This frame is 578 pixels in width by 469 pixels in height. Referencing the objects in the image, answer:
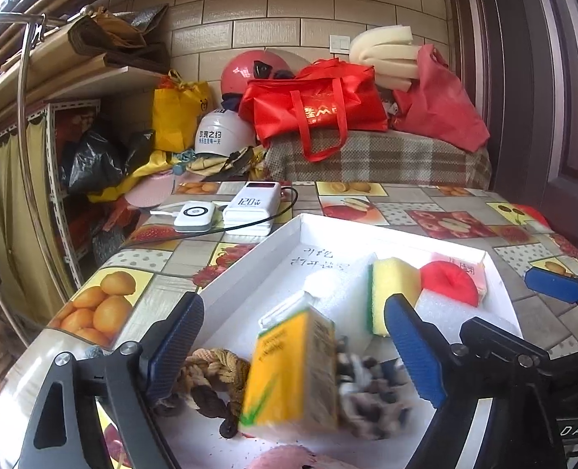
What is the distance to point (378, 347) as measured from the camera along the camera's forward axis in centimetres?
17.6

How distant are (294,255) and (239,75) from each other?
2.185ft

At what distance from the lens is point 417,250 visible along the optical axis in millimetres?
253

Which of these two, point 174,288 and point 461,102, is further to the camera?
point 461,102

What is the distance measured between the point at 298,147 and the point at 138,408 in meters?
0.694

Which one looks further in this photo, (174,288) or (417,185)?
(417,185)

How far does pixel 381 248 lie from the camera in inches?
10.72

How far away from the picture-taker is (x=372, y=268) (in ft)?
0.638

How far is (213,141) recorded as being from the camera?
2.461ft

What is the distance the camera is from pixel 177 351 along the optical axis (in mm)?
79

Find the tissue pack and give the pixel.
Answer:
(293,376)

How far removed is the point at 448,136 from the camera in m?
0.614

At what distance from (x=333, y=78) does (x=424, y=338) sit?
70.1 cm

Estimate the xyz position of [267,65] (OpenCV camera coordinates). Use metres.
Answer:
(-0.070, -0.524, 0.675)

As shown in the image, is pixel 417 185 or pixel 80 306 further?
pixel 417 185

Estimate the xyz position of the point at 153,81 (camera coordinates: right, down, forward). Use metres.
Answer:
(-0.481, -0.540, 0.705)

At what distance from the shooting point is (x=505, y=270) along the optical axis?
0.873 ft

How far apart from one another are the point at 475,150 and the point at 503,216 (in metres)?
0.276
